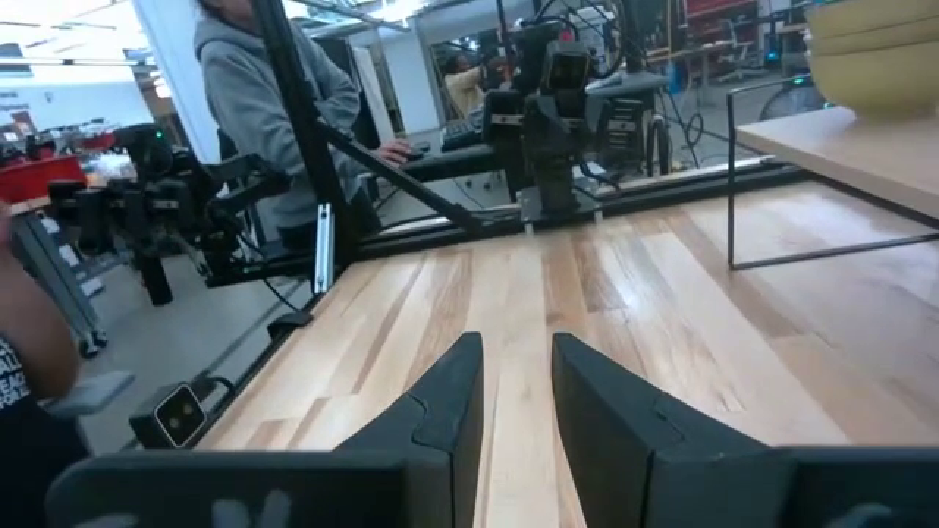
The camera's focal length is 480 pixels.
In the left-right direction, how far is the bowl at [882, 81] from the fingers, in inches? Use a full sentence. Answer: The side offset from the fingertips to the bowl at [882, 81] works out to 10.7 inches to the right.
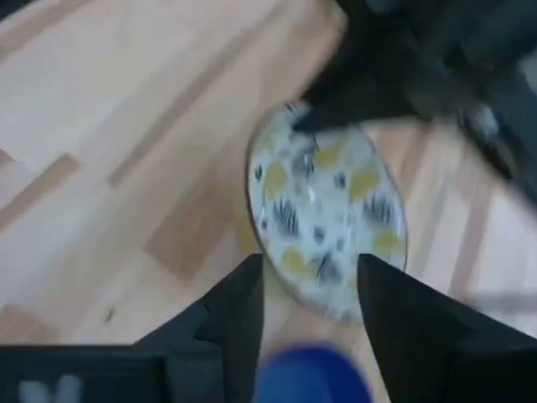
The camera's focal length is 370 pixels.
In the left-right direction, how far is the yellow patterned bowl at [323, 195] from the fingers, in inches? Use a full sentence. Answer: The side offset from the fingertips to the yellow patterned bowl at [323, 195] works out to 0.8 inches to the right.
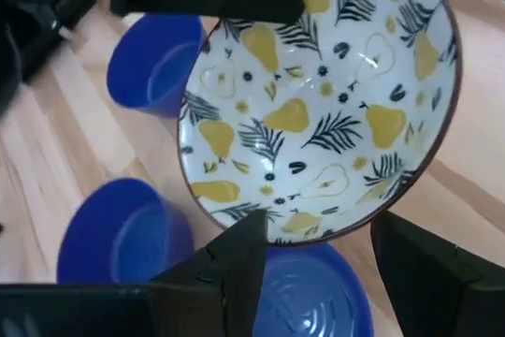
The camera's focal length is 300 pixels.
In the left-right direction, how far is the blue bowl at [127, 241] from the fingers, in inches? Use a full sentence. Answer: The side offset from the fingertips to the blue bowl at [127, 241] works out to 6.8 inches to the left.
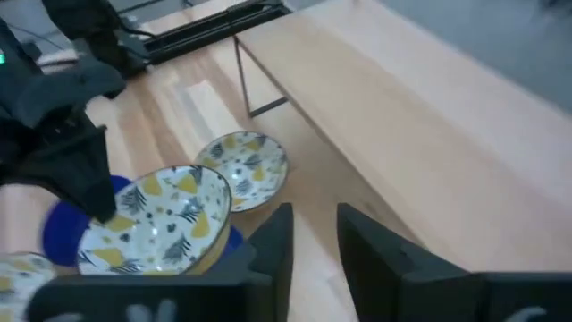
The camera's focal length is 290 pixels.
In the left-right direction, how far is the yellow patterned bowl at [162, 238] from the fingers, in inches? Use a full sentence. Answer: The side offset from the fingertips to the yellow patterned bowl at [162, 238] works out to 4.6 inches to the left.
